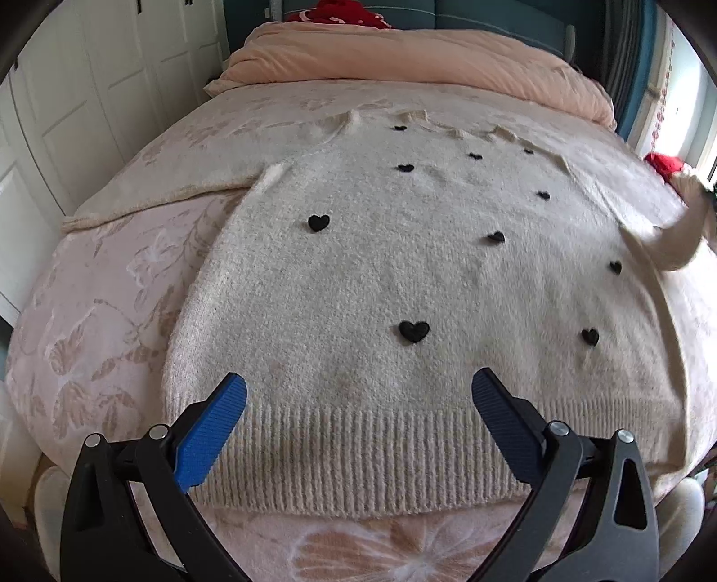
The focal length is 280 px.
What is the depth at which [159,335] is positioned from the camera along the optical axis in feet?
0.593

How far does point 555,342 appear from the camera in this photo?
0.173 meters

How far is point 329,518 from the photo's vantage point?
0.112 meters

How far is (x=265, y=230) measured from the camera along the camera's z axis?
9.81 inches

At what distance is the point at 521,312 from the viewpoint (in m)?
0.192

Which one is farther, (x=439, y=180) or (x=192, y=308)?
(x=439, y=180)

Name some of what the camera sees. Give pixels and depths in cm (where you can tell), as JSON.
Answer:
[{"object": "teal headboard", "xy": [493, 15]}, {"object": "big bed", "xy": [110, 286]}, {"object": "peach duvet", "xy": [403, 58], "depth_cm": 65.2}]

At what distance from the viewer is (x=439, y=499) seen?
114mm

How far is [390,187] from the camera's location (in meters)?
0.292

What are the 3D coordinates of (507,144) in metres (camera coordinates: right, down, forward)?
(0.262, -0.259, 0.389)

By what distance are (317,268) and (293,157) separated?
0.219 meters

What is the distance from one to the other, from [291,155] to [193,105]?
4.909ft

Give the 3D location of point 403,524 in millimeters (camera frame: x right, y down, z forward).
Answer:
(25, 126, 109)

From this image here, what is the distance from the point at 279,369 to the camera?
0.167 meters

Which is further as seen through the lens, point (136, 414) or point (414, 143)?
point (414, 143)

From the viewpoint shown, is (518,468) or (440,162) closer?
(518,468)

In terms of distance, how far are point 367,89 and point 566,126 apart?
0.684 meters

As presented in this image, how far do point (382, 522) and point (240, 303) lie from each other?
7.01 inches
